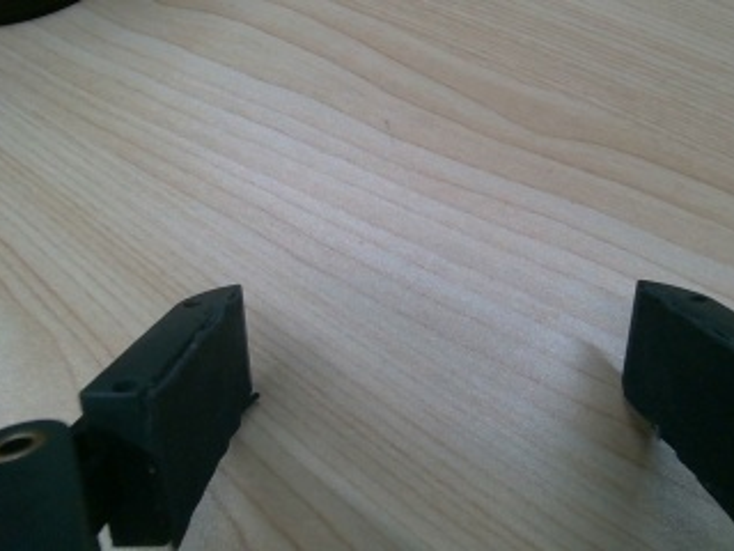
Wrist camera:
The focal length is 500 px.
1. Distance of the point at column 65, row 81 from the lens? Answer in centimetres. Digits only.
15.3
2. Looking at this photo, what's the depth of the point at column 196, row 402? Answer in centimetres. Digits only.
7.1
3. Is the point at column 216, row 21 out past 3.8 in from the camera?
yep
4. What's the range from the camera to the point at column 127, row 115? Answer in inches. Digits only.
5.7
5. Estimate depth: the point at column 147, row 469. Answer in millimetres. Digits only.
61
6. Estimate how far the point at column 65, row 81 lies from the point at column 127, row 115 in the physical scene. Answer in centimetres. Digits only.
2.7
